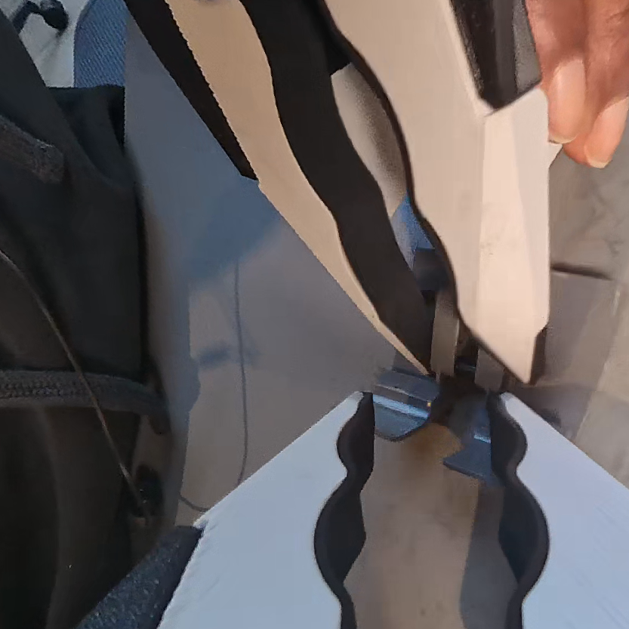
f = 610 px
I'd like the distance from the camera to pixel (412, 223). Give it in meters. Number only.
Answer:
0.192
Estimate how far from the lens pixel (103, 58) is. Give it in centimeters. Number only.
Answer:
45.7
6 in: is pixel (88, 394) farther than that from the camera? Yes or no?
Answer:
Yes
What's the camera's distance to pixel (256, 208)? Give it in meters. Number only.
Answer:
0.247
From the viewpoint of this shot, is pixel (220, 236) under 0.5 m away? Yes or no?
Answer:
Yes
